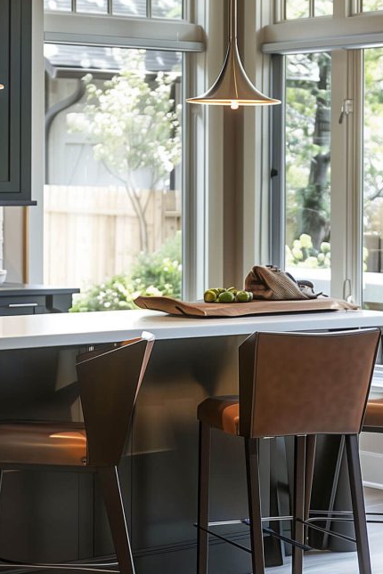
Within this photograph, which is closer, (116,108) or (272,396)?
(272,396)

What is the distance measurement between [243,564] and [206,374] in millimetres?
732

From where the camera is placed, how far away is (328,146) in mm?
6286

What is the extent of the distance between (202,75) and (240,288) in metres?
1.19

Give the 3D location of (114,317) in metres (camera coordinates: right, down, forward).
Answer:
(-0.27, 0.11, 4.31)

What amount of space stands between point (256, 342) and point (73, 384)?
2.14 feet

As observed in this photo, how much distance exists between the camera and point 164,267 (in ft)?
21.6

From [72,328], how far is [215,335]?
560mm

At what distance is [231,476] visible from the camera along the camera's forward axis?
172 inches

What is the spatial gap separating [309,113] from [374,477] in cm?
192

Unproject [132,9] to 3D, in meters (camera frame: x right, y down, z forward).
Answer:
(-0.31, -1.46, 6.31)

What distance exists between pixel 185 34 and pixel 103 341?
3.07 metres

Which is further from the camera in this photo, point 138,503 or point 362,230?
point 362,230

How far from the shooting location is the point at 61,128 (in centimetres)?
620

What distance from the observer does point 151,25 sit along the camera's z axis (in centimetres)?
635

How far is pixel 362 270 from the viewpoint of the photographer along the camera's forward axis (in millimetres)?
6163

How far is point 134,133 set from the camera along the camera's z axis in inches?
254

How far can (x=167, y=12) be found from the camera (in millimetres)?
6445

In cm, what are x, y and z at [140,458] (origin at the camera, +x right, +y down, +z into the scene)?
(-17, 58, 411)

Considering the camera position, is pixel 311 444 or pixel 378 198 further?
pixel 378 198

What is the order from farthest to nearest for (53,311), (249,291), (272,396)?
(53,311)
(249,291)
(272,396)

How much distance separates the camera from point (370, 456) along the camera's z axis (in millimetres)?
5972

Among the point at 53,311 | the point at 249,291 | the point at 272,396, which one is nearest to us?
the point at 272,396
